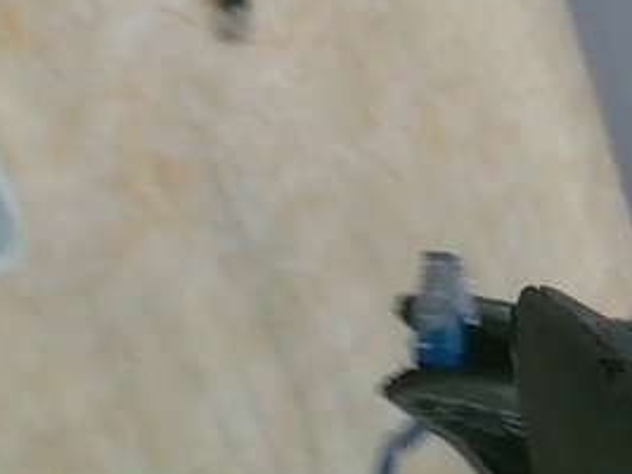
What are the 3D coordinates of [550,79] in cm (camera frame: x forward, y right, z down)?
(63.0, 13.9, -9.6)

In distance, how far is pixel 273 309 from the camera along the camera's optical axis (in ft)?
1.340

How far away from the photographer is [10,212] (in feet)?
0.969

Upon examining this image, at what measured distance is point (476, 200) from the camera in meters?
0.541

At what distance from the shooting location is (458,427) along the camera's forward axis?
0.221 meters

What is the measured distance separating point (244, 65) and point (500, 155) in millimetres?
203

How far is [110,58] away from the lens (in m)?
0.358

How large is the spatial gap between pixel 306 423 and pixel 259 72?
0.143 meters

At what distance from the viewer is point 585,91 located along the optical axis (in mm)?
664

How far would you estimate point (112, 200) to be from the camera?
35.1 cm

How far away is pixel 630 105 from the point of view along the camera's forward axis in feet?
2.370

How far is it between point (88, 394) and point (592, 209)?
0.403 metres

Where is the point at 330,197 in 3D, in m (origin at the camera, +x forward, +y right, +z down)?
(0.447, 0.005, -0.017)

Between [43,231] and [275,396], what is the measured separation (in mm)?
123

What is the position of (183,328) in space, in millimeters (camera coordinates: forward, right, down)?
(370, -49, 33)

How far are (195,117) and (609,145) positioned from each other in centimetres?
37.8

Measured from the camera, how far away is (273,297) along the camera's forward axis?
409 millimetres
